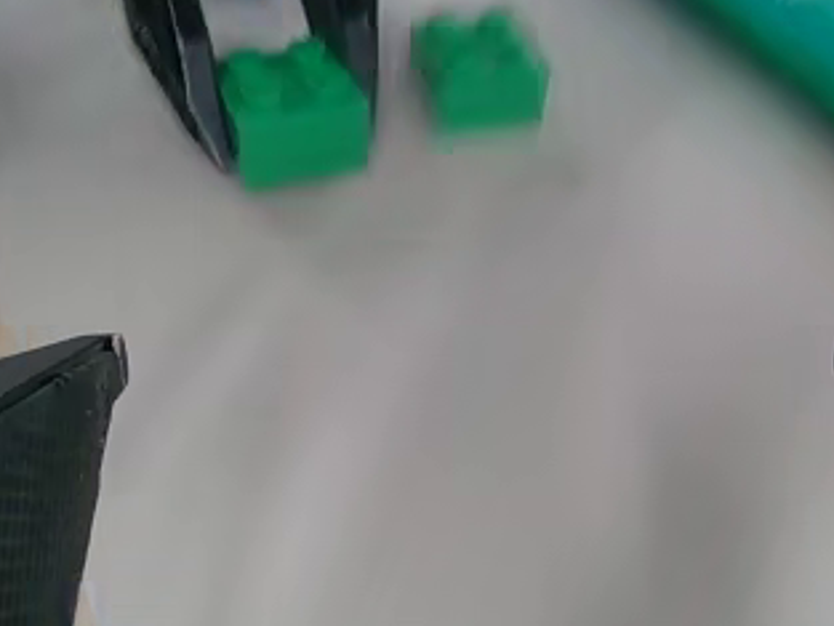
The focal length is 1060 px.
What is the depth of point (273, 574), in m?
0.18
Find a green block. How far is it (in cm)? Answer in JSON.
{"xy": [297, 102], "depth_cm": 25.2}
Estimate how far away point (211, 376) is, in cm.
21.3
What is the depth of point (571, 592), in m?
0.18
